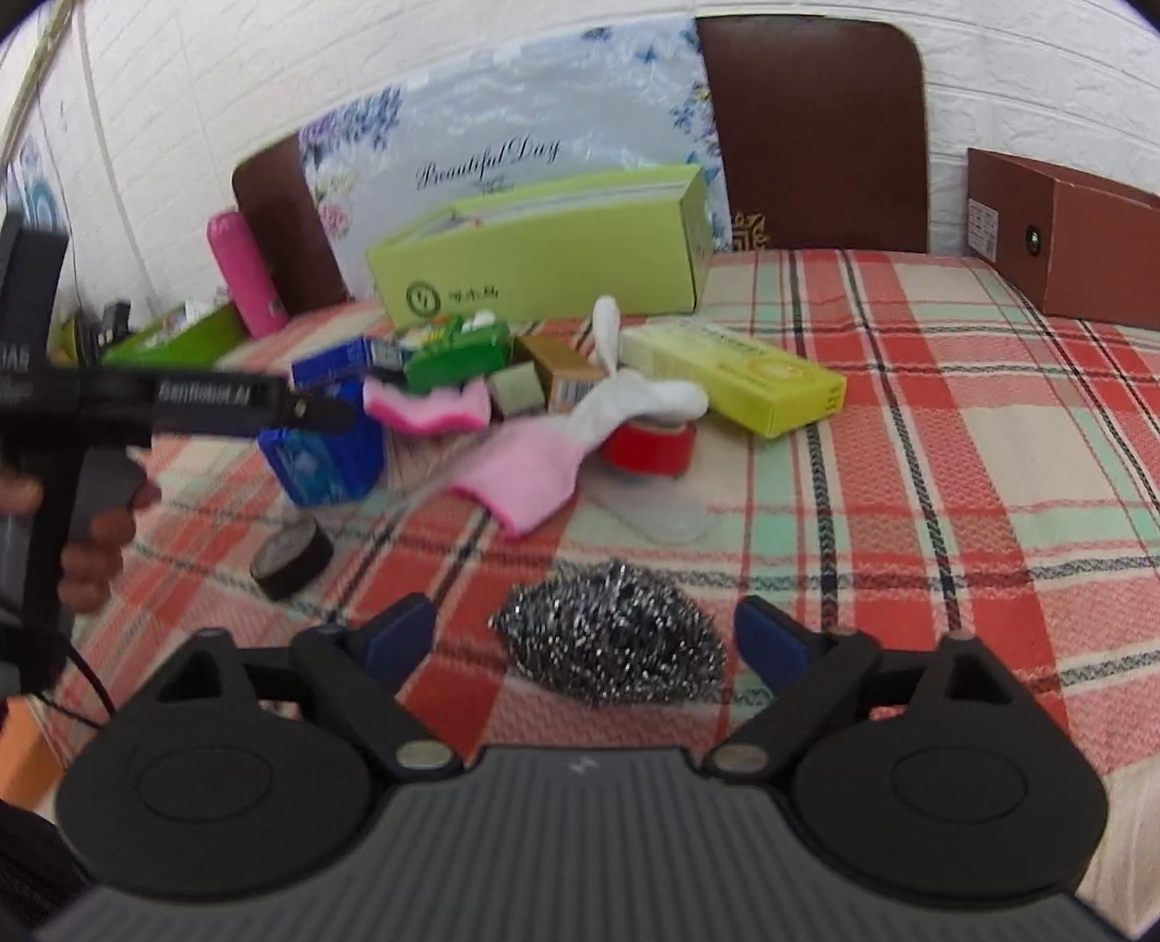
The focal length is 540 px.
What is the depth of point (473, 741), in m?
0.165
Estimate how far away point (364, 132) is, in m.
0.493
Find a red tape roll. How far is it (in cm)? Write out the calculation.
Location: (638, 446)
Edge pixels: (602, 446), (692, 450)
Apparent size = √((692 − 602)² + (450 − 446)²) = 90 px
Physical size ≈ 4.1 cm
Distance = focal length × physical size ÷ apparent size = 540 × 4.1 ÷ 90 = 24.6 cm
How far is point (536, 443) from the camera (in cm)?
26.6
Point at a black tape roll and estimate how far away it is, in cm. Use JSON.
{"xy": [299, 551], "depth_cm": 23.3}
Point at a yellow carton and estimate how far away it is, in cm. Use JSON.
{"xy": [763, 387], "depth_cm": 24.1}
